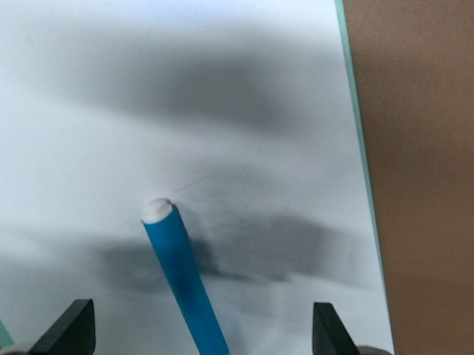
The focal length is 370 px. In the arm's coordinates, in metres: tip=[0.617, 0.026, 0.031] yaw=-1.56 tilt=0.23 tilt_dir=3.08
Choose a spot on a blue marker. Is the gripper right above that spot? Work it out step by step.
Blue marker: pixel (187, 295)
Going straight down, the gripper lands at: (211, 270)
Error right in the image ≈ -0.012 m
Error up in the image ≈ -0.008 m
Image right, in the arm's axes = (cos(yaw), sin(yaw)) = (cos(-1.56), sin(-1.56)) = (0.011, -1.000)
Image up, in the arm's axes = (-sin(yaw), cos(yaw)) = (1.000, 0.011)
Move = error right × image right + error up × image up = -0.012 × (0.011, -1.000) + (-0.008) × (1.000, 0.011) = (-0.008, 0.012) m
Target = tip + move = (0.617, 0.026) + (-0.008, 0.012) = (0.609, 0.038) m
Distance to move = √((-0.008)² + 0.012²) = 0.014 m
Lined up (within 0.02 m)? 0.014 < 0.02, so yes
